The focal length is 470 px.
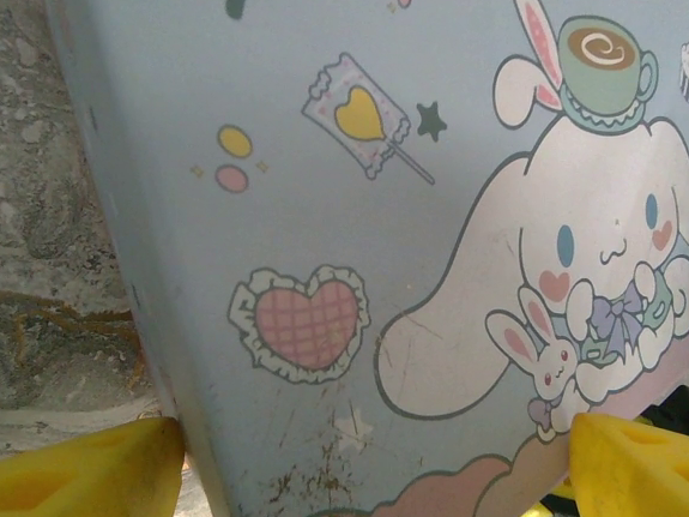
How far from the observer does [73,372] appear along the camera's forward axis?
11.2cm

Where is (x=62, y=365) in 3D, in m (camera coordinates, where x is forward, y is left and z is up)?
(0.111, 0.066, -0.025)

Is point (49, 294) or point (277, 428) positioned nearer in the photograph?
point (277, 428)

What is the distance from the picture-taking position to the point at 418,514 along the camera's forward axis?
0.263ft

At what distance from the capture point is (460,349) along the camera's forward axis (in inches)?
3.48

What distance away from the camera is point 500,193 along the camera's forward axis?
97mm

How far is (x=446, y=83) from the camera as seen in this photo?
3.52 inches

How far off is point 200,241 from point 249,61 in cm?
2.9

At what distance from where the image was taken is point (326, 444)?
7.4cm

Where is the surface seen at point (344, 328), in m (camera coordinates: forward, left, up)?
(0.080, 0.000, -0.012)

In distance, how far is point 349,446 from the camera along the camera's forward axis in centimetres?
7.6

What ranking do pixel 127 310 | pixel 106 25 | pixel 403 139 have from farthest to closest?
pixel 127 310, pixel 403 139, pixel 106 25

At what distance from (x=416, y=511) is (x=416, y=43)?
83 mm

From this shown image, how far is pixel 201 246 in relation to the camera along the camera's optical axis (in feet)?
0.228

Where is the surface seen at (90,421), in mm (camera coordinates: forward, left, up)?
(115, 62, -40)

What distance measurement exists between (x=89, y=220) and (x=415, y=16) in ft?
0.282

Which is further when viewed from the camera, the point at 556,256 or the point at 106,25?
the point at 556,256

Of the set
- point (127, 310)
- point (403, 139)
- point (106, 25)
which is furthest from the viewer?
point (127, 310)

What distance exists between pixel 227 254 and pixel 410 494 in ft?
0.167

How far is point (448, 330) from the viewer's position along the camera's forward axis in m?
0.089

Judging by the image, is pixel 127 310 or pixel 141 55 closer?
pixel 141 55

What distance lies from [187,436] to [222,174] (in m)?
0.048

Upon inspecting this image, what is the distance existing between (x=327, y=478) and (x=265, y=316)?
2.7cm
